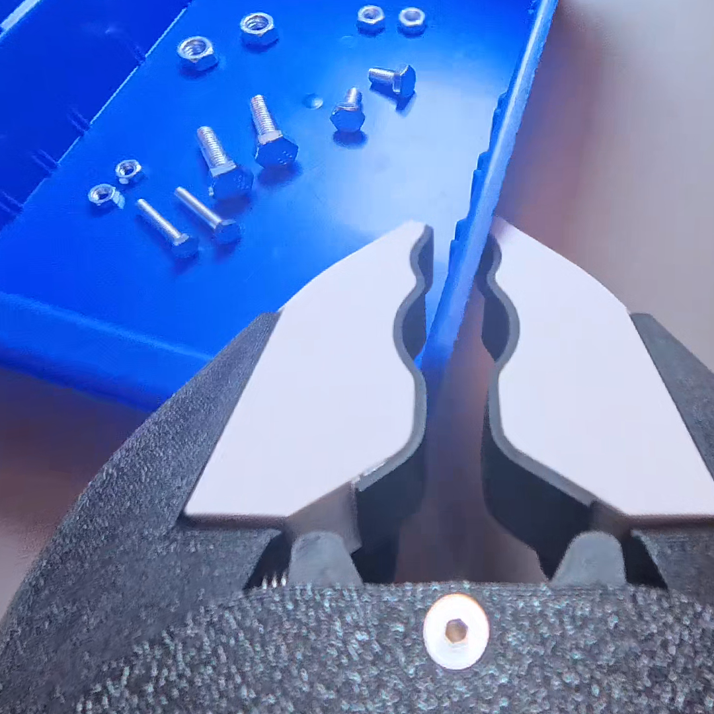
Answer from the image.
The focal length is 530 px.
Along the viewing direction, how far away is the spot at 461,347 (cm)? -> 20.1 centimeters
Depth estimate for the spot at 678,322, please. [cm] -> 19.0 centimeters
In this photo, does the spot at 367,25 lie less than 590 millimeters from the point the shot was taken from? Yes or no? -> Yes
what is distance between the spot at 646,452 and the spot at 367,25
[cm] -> 25.8 centimeters
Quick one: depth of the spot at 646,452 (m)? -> 0.068 meters
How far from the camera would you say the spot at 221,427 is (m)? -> 0.082 meters
